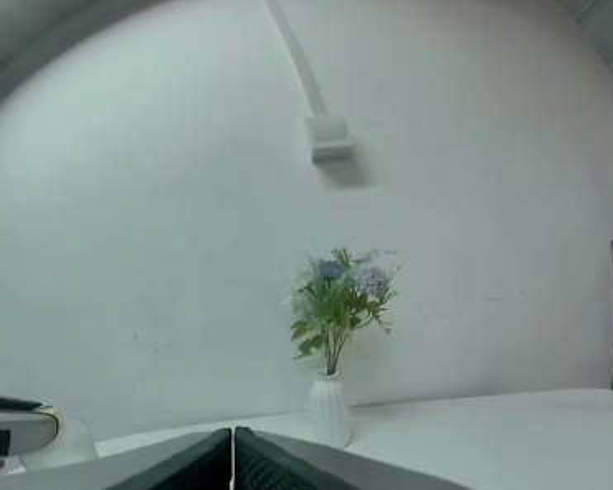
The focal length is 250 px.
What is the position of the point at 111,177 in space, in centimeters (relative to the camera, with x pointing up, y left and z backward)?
(20.4, 48.3, -52.7)

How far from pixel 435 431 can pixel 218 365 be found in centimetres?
42.4

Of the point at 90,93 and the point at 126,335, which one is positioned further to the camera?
the point at 90,93

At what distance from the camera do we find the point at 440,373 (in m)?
0.487

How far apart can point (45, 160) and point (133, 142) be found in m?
0.362

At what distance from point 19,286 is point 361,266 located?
3.079 feet

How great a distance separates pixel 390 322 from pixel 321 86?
56.7cm

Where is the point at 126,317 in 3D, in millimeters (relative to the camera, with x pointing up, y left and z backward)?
(-154, 409, -456)

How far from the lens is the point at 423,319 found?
1.670 feet

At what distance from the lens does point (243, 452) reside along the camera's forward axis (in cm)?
7.7

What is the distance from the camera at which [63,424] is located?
97 millimetres

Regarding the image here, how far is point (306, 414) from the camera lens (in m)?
0.433

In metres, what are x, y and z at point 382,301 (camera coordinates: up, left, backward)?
(-0.077, -0.111, -0.360)

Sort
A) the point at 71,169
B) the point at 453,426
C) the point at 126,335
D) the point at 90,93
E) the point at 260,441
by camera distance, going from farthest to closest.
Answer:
1. the point at 90,93
2. the point at 71,169
3. the point at 126,335
4. the point at 453,426
5. the point at 260,441

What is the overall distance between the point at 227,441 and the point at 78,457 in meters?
0.145

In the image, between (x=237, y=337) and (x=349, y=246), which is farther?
(x=349, y=246)

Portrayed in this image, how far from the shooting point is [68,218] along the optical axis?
1.626 feet

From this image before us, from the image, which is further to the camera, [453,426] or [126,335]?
[126,335]

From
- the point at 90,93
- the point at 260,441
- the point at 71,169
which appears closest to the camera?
the point at 260,441

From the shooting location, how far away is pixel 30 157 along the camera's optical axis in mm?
531

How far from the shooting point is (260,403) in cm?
44.3

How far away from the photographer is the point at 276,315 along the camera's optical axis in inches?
19.15

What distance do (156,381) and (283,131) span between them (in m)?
0.646
